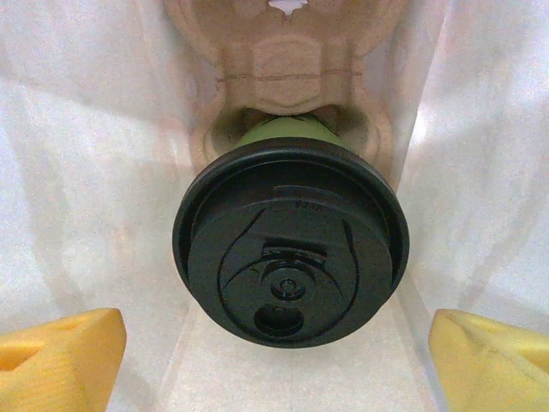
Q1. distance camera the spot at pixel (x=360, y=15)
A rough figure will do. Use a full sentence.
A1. Relative to the camera, the spot at pixel (x=360, y=15) sits at a depth of 15 centimeters.

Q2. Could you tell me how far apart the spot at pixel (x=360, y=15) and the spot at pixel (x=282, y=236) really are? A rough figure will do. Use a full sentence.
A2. As the crow flies, the spot at pixel (x=360, y=15) to the spot at pixel (x=282, y=236) is 11 centimeters.

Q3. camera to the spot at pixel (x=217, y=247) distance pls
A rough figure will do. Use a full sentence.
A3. The spot at pixel (x=217, y=247) has a depth from the camera of 11 centimeters.

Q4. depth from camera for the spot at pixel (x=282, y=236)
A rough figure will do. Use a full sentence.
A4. From the viewpoint of this photo, the spot at pixel (x=282, y=236) is 11 centimeters away.

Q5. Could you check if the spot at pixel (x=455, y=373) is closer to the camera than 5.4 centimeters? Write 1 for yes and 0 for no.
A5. 0

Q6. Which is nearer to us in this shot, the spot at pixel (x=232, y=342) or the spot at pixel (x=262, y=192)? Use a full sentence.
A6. For the spot at pixel (x=232, y=342) versus the spot at pixel (x=262, y=192), closer to the camera is the spot at pixel (x=262, y=192).

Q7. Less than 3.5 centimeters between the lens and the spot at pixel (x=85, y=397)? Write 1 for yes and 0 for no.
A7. 0

